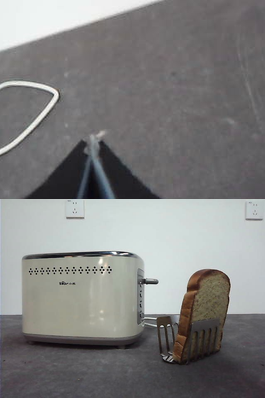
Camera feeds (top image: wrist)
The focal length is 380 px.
1. distance camera pixel 238,115
Measure in m. Tell me briefly.
Somewhere near 0.456 m.
2. Along the viewing direction, how far away is pixel 97,84? Measure in m. Tell me briefly.
I'd estimate 0.594 m.
3. I'm wondering how far pixel 238,115 is from pixel 134,172. Measure in m. Tell me briefly.
My estimate is 0.137 m.
4. How far is pixel 91,104 located from pixel 52,18? Measure in m. Tell me briefly.
Looks like 0.315 m.
5. How far is pixel 21,133 from me, looking through this camera? Measure in m. Tell me briefly.
Close to 0.544 m.
